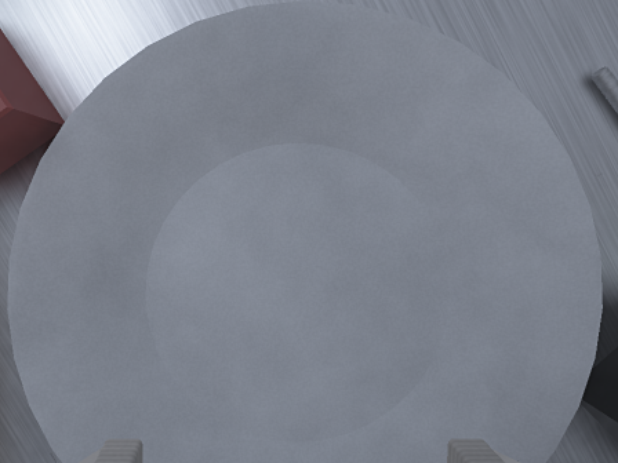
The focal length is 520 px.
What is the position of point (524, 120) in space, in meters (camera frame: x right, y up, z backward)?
(0.062, 0.033, -0.165)

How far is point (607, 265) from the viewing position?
0.636 feet

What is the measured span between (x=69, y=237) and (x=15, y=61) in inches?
2.32

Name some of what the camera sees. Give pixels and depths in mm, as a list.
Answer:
- plate (304, 283): 179 mm

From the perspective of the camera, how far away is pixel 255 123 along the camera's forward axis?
0.169 meters

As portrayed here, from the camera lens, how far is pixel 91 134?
0.152m

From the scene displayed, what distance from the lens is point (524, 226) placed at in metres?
0.174

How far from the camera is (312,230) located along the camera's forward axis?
0.582 ft

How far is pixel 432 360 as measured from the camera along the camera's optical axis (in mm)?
186

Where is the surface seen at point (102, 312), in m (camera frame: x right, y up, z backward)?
(-0.069, -0.027, -0.166)

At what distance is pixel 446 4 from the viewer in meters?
0.180

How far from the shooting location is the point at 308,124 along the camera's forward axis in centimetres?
17.2
